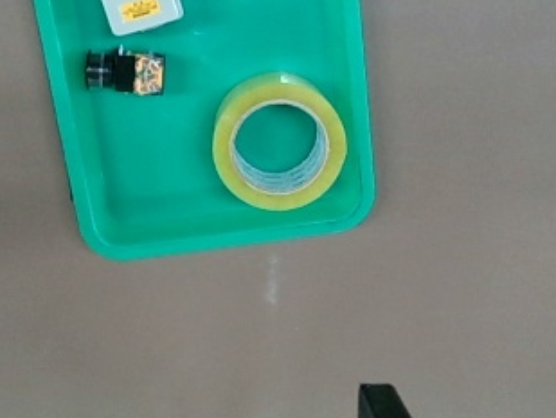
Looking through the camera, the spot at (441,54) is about 61.6 centimeters away.
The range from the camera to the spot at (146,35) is 58.1 centimeters.
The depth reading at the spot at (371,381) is 73.2 centimeters.
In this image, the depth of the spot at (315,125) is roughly 62.7 centimeters.
